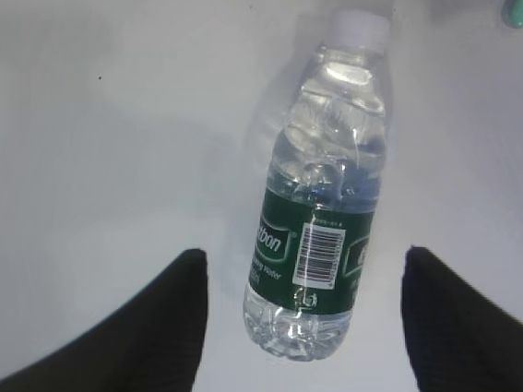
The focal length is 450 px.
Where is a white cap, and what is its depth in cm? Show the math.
Position in the image: (355, 29)
Opposite edges: (329, 26), (389, 34)
Apparent size = sqrt((389 - 329)^2 + (34 - 26)^2) = 61 px
True size ≈ 2.9 cm
Depth = focal length * true size / apparent size = 450 * 2.9 / 61 = 21.4 cm
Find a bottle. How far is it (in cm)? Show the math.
Position in the image: (328, 152)
Opposite edges: (285, 356), (361, 11)
Apparent size = sqrt((361 - 285)^2 + (356 - 11)^2) = 353 px
True size ≈ 17.7 cm
Depth = focal length * true size / apparent size = 450 * 17.7 / 353 = 22.6 cm
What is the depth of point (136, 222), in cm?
30.1
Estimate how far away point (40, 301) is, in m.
0.324
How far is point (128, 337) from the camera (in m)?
0.077
